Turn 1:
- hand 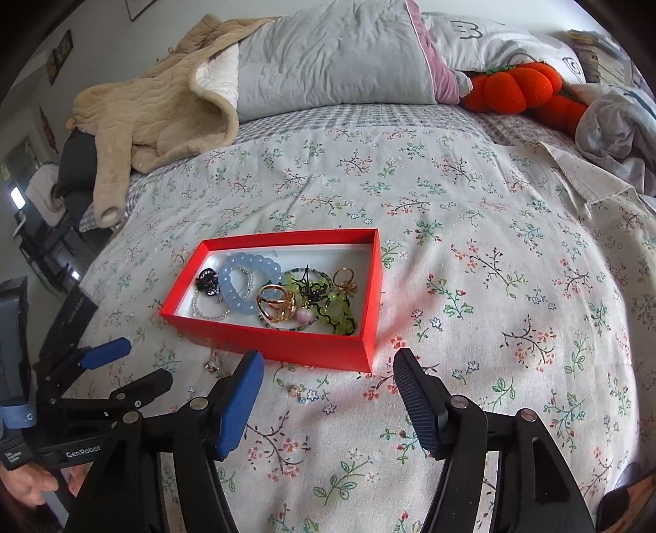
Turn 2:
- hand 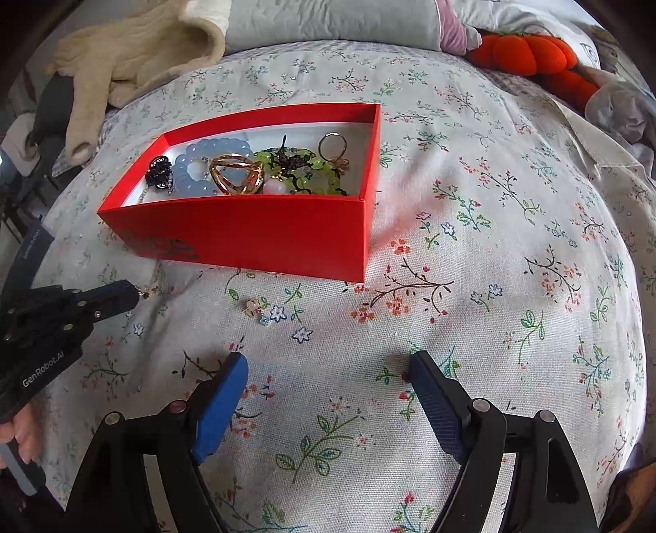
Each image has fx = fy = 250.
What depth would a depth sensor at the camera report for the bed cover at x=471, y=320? Roughly 11.7 centimeters.
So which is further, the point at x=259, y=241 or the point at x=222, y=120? The point at x=222, y=120.
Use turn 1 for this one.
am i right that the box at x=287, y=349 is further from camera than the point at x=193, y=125 No.
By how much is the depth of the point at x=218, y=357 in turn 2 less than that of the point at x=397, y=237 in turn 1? 13.6 centimeters.
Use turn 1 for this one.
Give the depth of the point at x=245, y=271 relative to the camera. Roughly 22.0 centimeters.
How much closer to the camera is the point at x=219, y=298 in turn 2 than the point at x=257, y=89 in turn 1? 41.7 centimeters.
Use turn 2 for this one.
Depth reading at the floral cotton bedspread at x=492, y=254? Roughly 13.4 centimeters.
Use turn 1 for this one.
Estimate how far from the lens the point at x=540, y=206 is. Roughly 25.7 centimeters.
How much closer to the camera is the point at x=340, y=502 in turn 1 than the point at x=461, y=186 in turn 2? 4.0 centimeters.
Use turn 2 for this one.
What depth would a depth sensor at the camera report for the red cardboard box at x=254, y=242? Roughly 11.4 centimeters.
